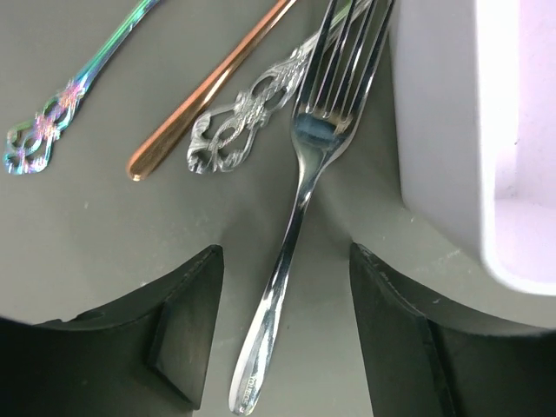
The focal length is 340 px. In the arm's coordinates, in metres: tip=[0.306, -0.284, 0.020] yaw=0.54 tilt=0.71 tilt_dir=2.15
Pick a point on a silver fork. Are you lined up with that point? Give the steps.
Silver fork: at (325, 123)
Spot straight below the gripper: (284, 250)
Offset right in the image ≈ 0.018 m
Offset up in the image ≈ 0.055 m
Image right, in the arm's axes = (cos(yaw), sin(yaw)) = (cos(0.54), sin(0.54)) = (0.858, 0.514)
Image up, in the arm's axes = (-sin(yaw), cos(yaw)) = (-0.514, 0.858)
Move = offset right * image right + offset up * image up = 0.018 * (0.858, 0.514) + 0.055 * (-0.514, 0.858) = (-0.013, 0.056) m
Goal = tip + move = (0.306, -0.284) + (-0.013, 0.056) = (0.293, -0.228) m
Distance to move = sqrt((-0.013)^2 + 0.056^2) = 0.057 m
Lined up (within 0.02 m)? 0.057 >= 0.02, so no
